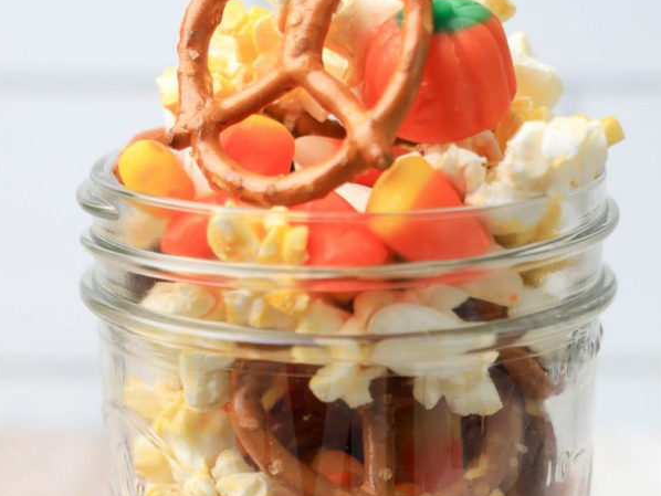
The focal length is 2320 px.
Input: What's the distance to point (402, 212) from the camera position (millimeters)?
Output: 362 millimeters or so.
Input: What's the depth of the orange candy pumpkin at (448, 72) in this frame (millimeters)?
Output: It's 364 millimeters away.
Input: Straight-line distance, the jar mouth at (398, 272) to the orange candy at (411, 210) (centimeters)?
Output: I'd say 1.0 centimeters.
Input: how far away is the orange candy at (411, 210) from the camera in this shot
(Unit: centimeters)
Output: 36.2 centimeters or so.
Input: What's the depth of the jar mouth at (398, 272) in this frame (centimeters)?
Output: 36.3 centimeters, roughly.
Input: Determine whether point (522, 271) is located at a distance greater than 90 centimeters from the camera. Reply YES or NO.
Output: NO
